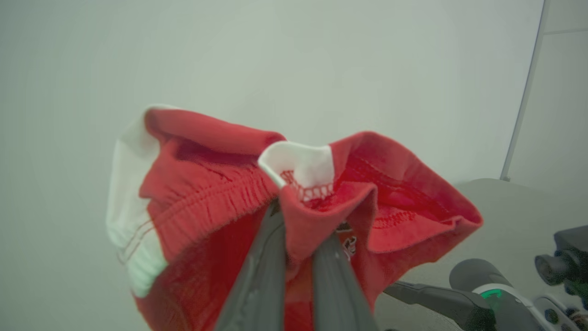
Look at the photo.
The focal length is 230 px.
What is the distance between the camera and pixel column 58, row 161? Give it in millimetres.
394 mm
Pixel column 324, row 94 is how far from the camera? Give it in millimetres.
542 mm
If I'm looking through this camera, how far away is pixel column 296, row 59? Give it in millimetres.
521 mm
